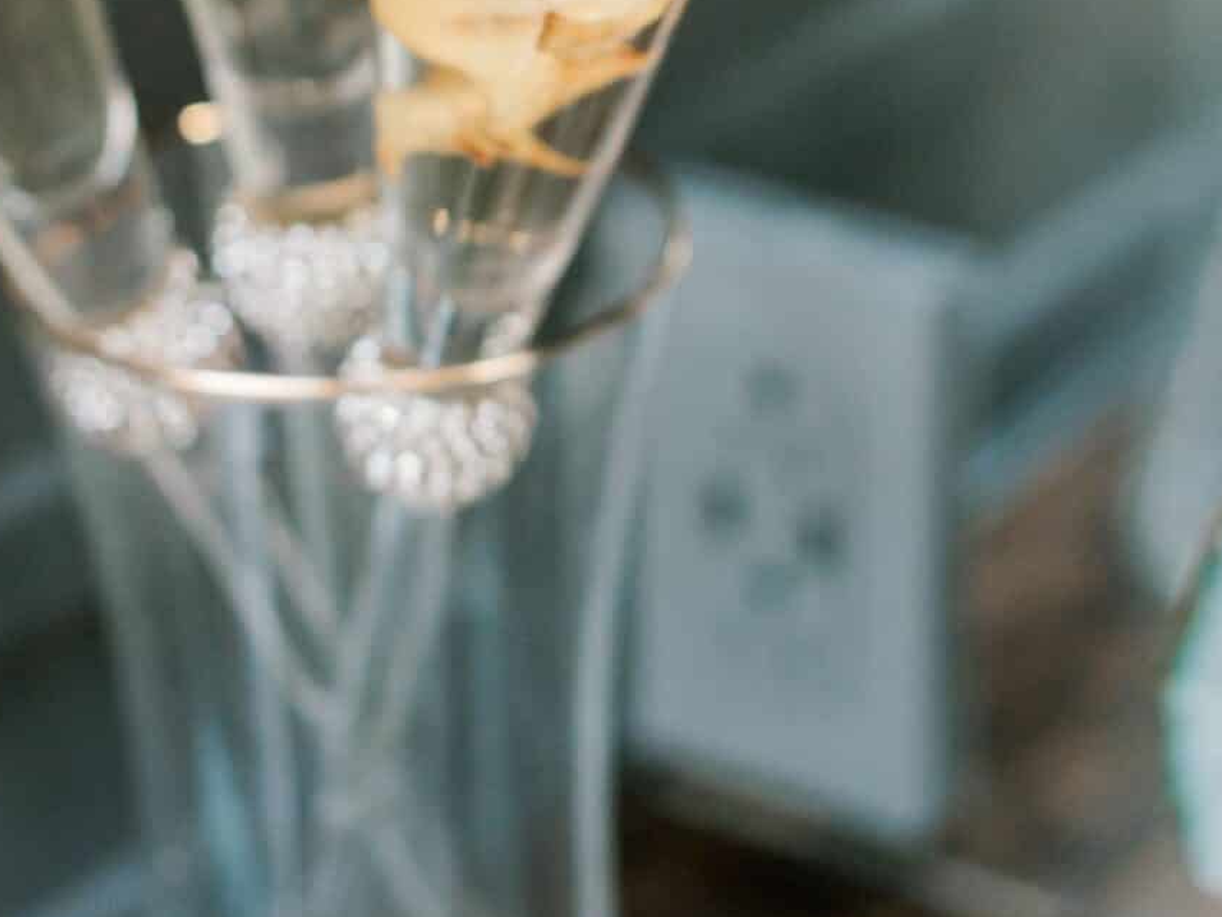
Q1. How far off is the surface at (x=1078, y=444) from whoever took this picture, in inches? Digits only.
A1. 35.8

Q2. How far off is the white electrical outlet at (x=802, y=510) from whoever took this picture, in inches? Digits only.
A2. 29.6

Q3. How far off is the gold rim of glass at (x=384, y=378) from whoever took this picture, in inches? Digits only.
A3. 21.9

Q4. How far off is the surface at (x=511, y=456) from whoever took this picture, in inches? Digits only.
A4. 22.3

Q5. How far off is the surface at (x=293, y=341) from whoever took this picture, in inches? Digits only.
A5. 23.0

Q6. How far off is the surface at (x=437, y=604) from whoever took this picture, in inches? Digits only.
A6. 23.3

